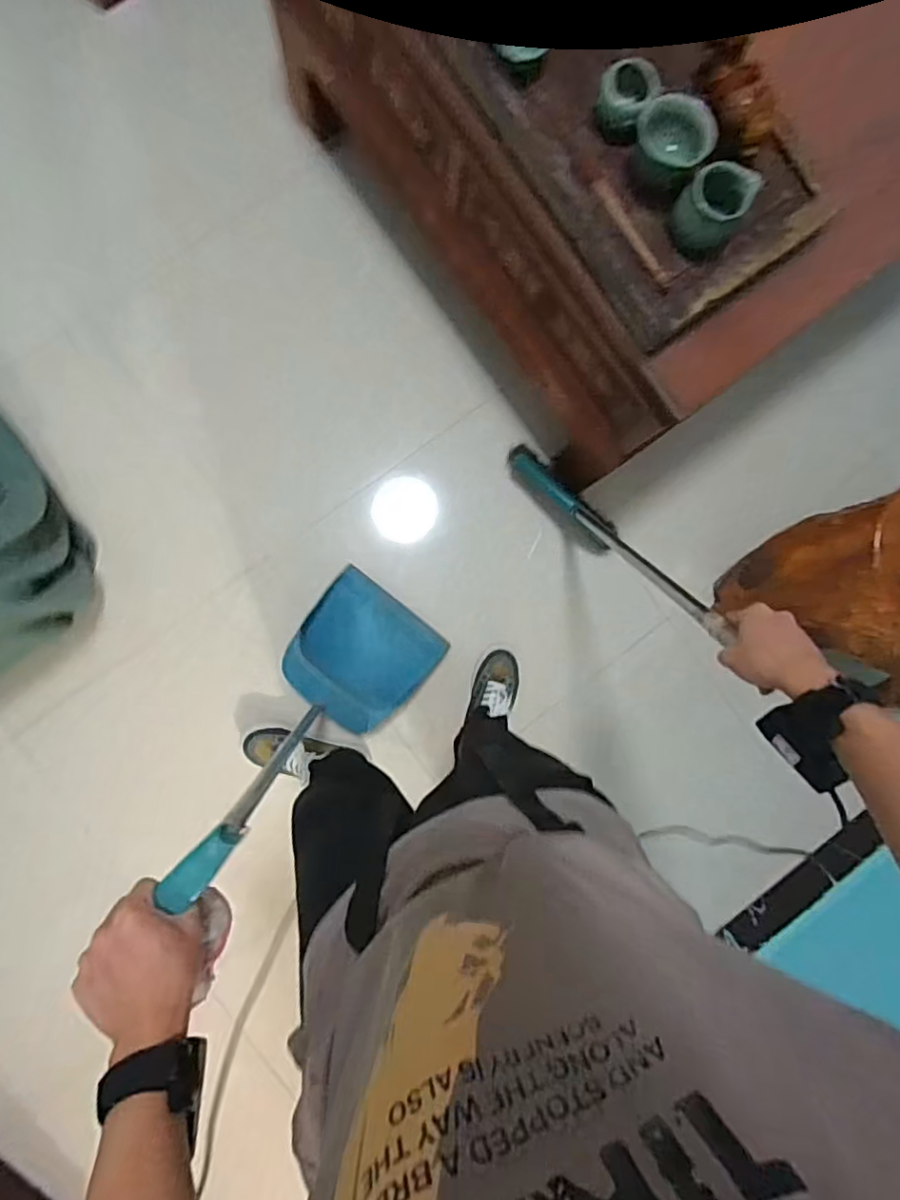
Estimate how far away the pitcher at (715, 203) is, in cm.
67.5
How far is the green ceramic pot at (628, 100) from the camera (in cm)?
67.8
